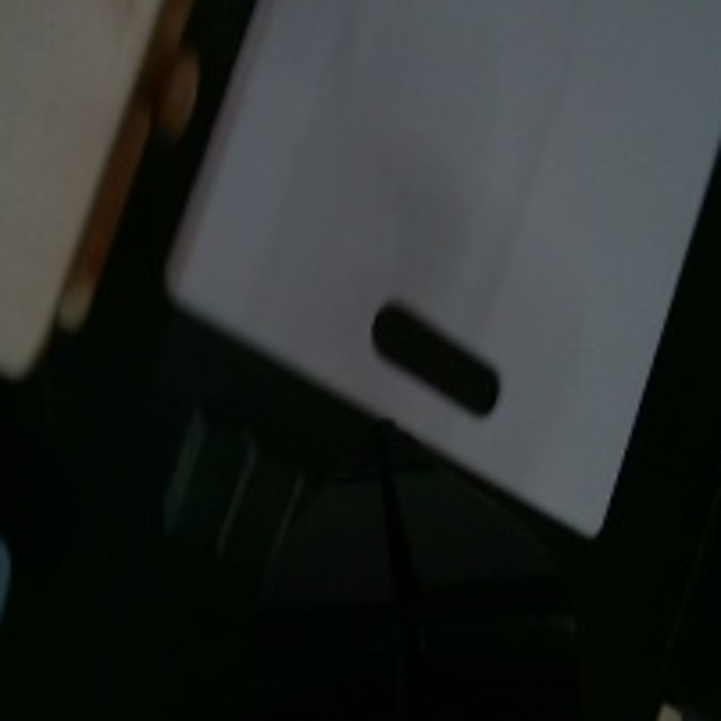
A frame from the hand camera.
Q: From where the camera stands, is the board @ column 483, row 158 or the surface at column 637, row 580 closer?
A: the board @ column 483, row 158
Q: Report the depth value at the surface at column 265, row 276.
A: about 25.6cm
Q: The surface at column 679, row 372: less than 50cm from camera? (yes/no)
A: yes
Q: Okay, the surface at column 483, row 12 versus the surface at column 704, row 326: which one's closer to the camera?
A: the surface at column 483, row 12
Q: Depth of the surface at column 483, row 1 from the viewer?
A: about 28.6cm
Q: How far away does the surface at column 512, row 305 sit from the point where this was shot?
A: about 30.0cm
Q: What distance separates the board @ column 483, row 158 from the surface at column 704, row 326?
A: about 17.7cm
